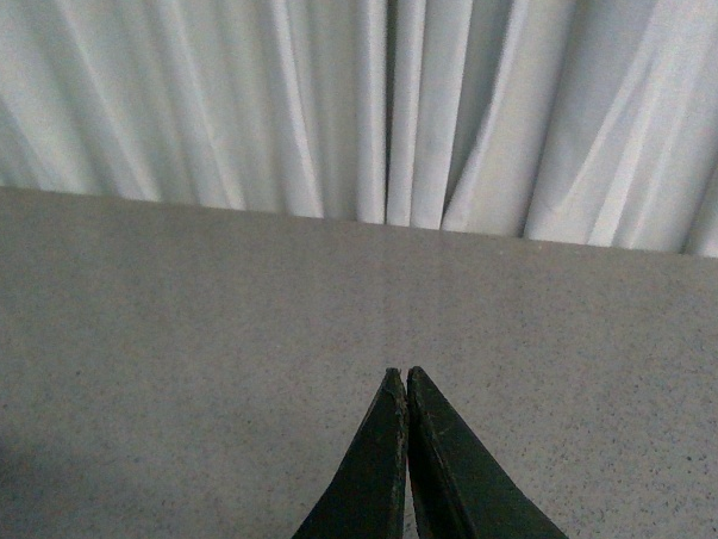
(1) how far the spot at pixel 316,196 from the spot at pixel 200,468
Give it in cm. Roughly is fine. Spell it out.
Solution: Thirty-nine centimetres
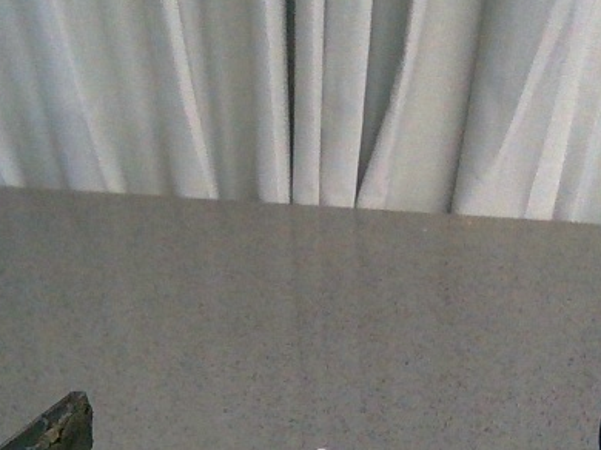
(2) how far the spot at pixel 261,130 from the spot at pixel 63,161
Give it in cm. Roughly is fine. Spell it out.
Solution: Twenty-six centimetres
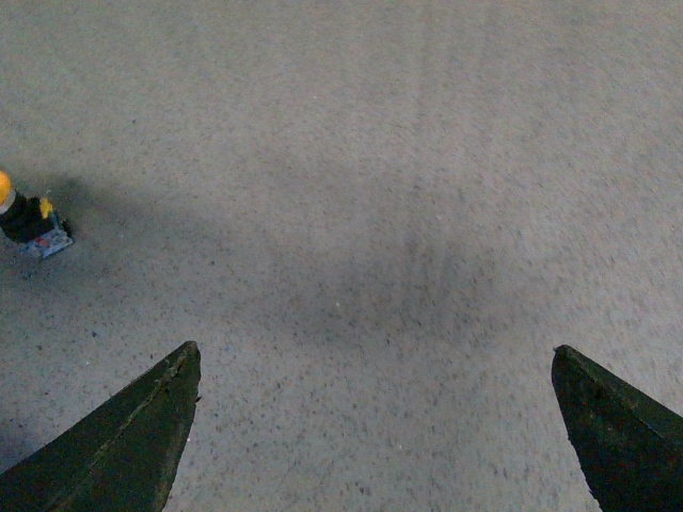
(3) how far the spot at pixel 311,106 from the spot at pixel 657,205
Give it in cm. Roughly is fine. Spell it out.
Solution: Twenty-eight centimetres
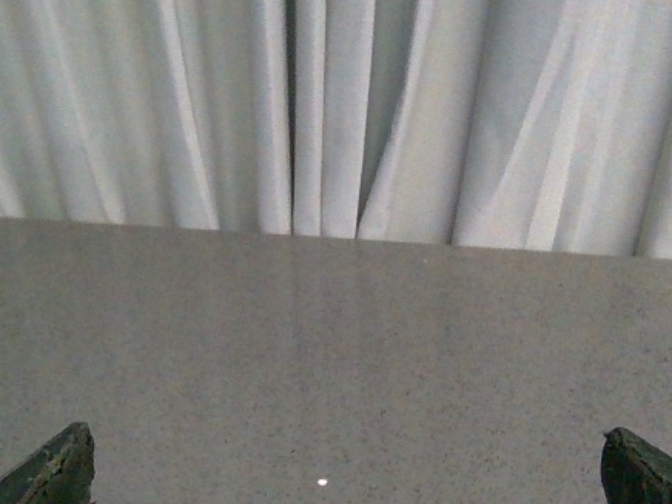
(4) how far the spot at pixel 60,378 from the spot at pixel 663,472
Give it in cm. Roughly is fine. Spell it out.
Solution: Forty-seven centimetres
